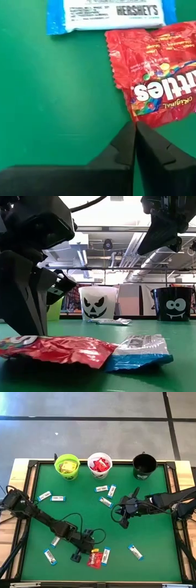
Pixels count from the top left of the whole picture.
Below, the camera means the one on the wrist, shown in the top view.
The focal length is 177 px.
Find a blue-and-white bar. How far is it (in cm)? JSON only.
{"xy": [108, 13], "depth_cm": 12.3}
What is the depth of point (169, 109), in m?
0.114
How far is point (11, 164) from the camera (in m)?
0.099
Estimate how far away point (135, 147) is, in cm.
8.9
